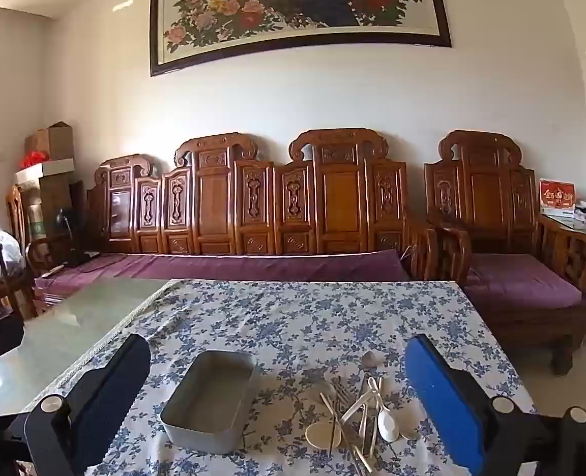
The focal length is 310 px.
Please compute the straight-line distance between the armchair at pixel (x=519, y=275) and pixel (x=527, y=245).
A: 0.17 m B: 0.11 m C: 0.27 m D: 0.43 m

D

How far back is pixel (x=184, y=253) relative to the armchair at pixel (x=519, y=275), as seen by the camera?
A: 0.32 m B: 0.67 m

B

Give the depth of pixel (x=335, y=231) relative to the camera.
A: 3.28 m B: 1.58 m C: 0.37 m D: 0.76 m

B

